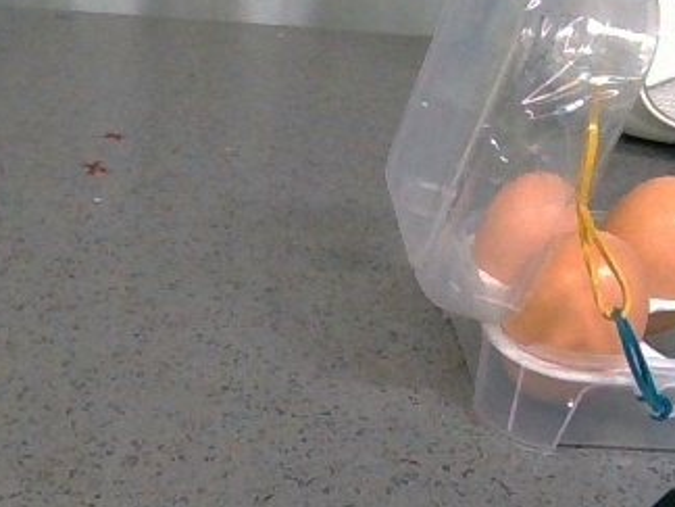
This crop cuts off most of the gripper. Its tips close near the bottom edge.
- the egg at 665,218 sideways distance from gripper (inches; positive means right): +5
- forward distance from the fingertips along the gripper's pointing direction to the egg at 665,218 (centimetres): 19
